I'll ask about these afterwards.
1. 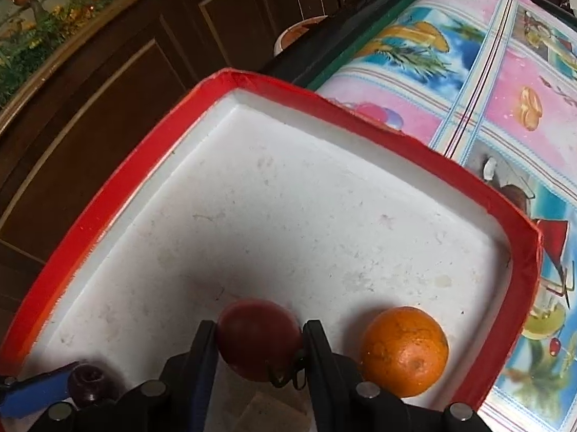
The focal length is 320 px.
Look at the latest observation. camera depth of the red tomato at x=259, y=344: 10.5 cm
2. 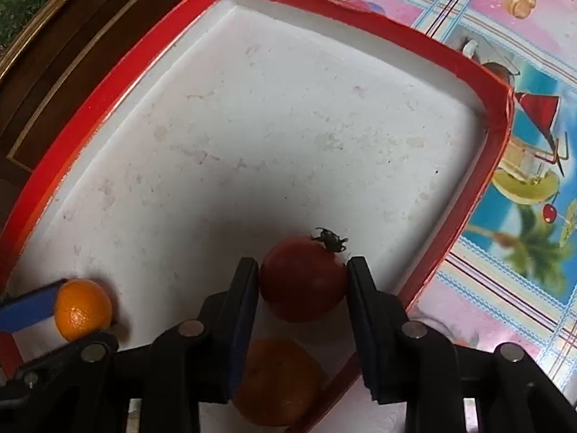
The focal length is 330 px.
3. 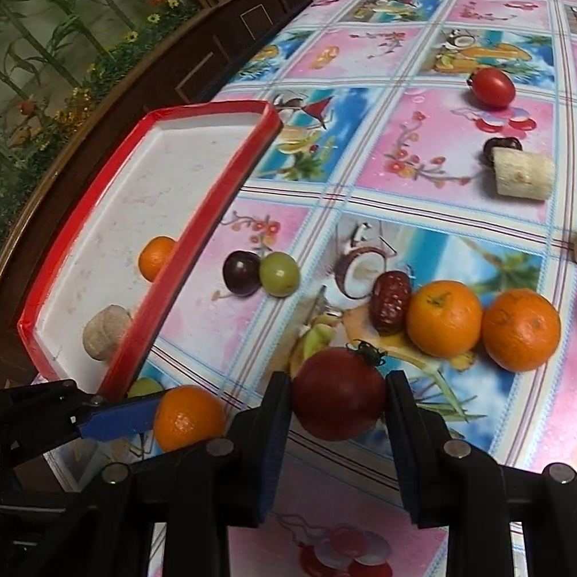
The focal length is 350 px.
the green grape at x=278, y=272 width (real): 2.3 cm
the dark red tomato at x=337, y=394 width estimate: 3.0 cm
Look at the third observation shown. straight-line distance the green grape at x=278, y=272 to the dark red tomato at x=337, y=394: 10.6 cm
